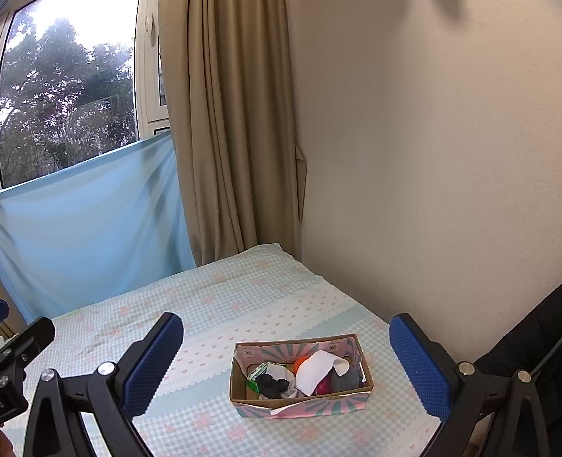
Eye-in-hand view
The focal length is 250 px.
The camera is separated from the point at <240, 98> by 92cm.
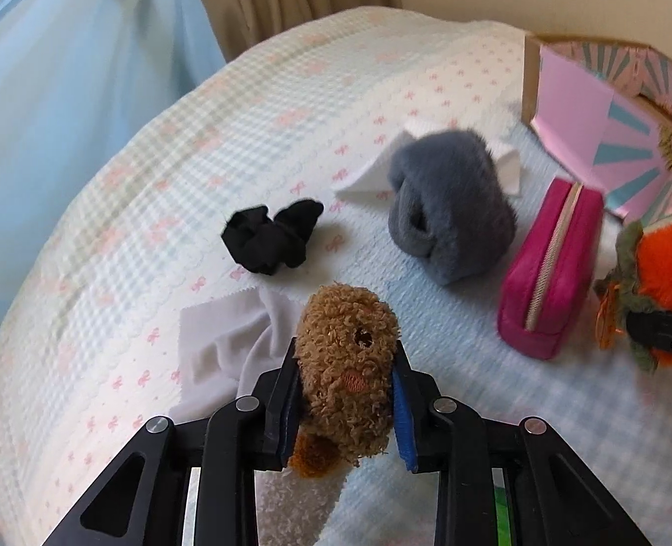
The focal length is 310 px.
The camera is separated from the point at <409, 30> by 46cm.
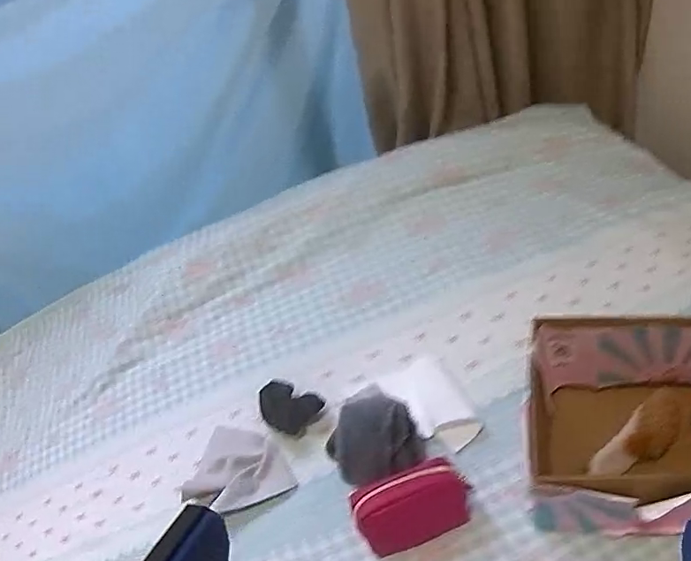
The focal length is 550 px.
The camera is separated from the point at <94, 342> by 80cm.
